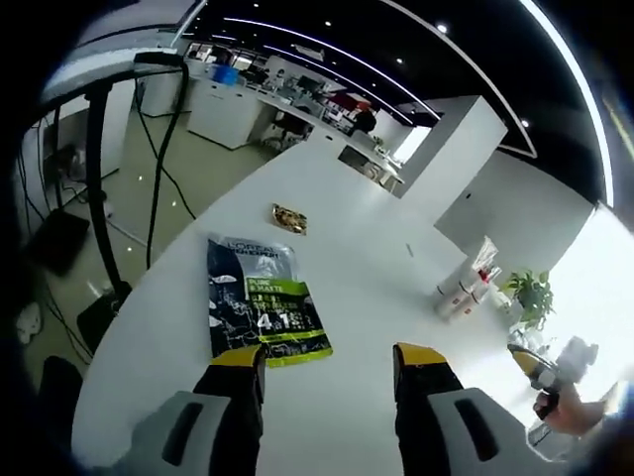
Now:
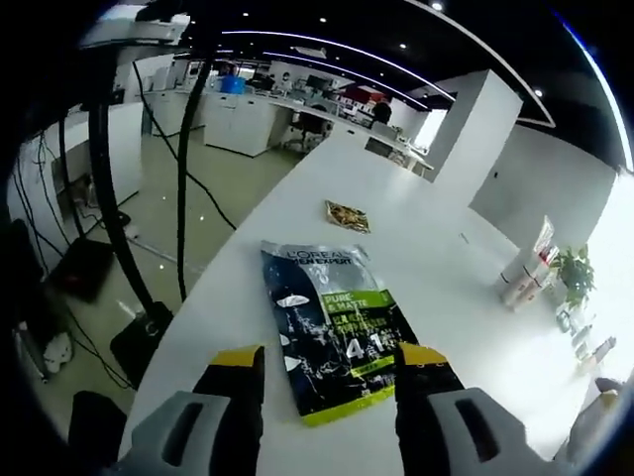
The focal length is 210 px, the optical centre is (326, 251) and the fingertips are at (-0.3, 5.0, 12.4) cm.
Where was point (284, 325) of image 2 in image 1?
[214, 296]
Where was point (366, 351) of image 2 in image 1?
[273, 325]
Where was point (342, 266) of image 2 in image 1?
[270, 258]
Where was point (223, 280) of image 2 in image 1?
[176, 258]
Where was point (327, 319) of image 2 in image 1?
[246, 296]
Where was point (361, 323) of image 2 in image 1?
[273, 303]
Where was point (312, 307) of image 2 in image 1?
[237, 286]
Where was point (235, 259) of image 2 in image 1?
[189, 244]
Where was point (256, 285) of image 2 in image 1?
[199, 266]
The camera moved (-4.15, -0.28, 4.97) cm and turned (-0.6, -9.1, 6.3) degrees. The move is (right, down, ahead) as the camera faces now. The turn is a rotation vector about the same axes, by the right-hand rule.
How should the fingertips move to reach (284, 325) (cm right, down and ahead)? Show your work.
In image 1: (214, 296)
Lens distortion: too large to triangulate
Depth ~ 13.7 cm
Right of the camera ~ -2.9 cm
Down from the camera ~ 5.1 cm
From the fingertips = (right, down, depth) - fingertips = (-2.9, 5.1, 13.7) - (-0.3, 5.0, 12.4) = (-2.6, 0.1, 1.3) cm
Would closing now pinch that exact spot? maybe
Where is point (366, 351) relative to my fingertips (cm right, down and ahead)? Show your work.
In image 1: (273, 325)
Lens distortion: too large to triangulate
Depth ~ 14.1 cm
Right of the camera ~ 3.0 cm
Down from the camera ~ 7.4 cm
From the fingertips = (right, down, depth) - fingertips = (3.0, 7.4, 14.1) - (-0.3, 5.0, 12.4) = (3.3, 2.4, 1.7) cm
Would closing now pinch that exact spot? no
